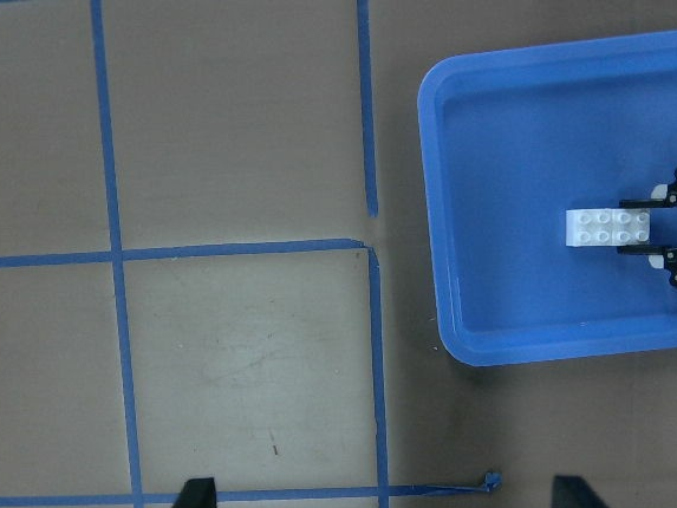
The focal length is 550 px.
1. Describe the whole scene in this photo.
A flat grey-brown surface is seen from above, marked with strips of blue tape. On the right is a blue tray holding a white studded brick, with black, finger-like parts beside it. Two dark shapes poke in at the bottom edge of the view.
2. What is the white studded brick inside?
A blue tray
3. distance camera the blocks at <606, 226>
18.8 in.
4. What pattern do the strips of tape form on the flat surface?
A rough grid
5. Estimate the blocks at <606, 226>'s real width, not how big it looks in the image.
1.3 in.
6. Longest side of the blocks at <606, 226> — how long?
2.7 in.
